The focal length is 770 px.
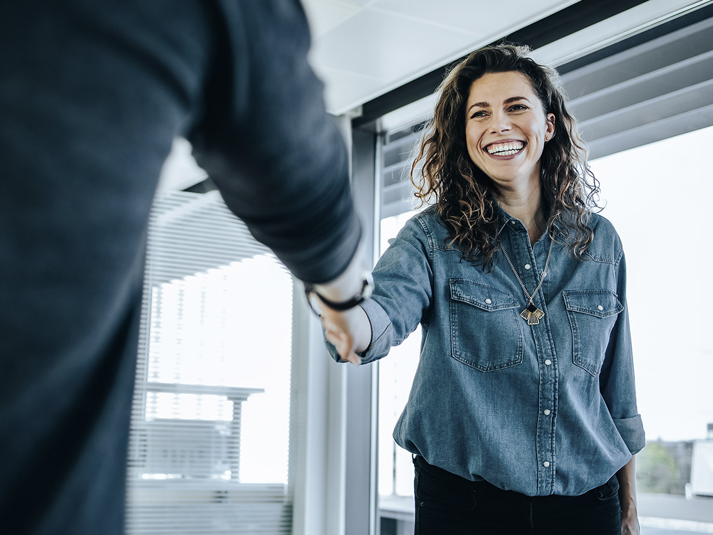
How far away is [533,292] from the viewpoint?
5.74ft

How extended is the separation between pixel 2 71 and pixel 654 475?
106 inches

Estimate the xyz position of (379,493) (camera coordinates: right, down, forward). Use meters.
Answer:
(0.11, 1.10, 3.76)

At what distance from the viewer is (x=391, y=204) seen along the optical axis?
13.2ft

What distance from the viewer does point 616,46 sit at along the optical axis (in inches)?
116

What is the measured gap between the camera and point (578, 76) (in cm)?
310

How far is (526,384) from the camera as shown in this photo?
65.0 inches

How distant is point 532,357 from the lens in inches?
65.5

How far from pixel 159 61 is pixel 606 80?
2926 millimetres

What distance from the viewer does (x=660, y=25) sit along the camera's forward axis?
2.77 metres

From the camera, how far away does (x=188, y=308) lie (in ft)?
12.5

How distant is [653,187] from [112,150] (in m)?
2.69

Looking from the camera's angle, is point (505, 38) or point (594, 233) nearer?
point (594, 233)

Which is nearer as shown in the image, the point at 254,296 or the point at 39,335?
the point at 39,335

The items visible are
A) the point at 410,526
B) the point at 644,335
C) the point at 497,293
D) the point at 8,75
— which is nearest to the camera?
the point at 8,75

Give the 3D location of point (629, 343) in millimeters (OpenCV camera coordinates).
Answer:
(660, 183, 1868)

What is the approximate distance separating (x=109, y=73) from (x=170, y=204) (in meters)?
3.58

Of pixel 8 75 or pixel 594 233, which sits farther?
pixel 594 233

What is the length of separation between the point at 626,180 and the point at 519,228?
1.25 meters

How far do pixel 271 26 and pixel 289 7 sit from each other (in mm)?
24

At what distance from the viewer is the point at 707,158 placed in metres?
2.61

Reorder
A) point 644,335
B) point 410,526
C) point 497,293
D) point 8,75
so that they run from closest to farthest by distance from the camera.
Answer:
point 8,75
point 497,293
point 644,335
point 410,526

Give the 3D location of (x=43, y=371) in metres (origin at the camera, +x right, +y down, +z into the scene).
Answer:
(-0.14, 0.05, 0.35)
